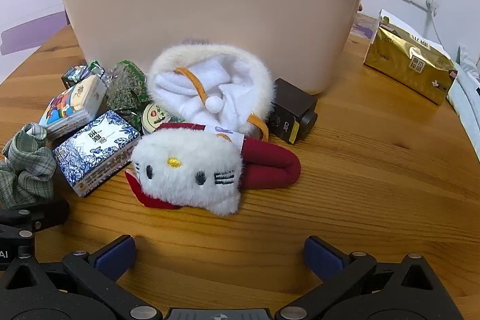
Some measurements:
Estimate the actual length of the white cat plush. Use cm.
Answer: Around 6.5 centimetres
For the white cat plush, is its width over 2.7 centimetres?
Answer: Yep
